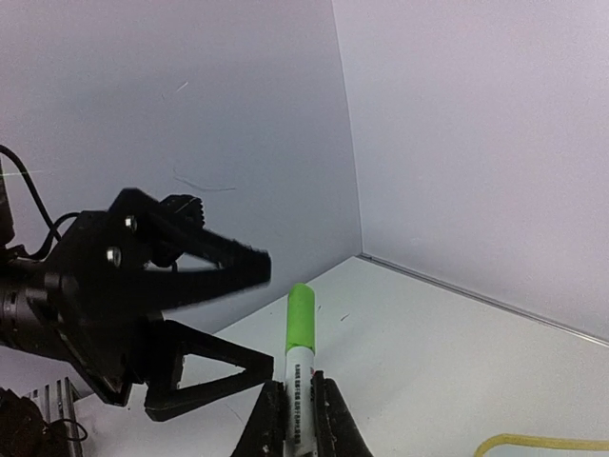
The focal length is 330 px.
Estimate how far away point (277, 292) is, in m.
0.726
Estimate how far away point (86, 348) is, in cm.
11.8
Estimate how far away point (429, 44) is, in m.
0.504
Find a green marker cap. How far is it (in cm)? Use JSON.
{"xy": [301, 299], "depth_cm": 14.1}
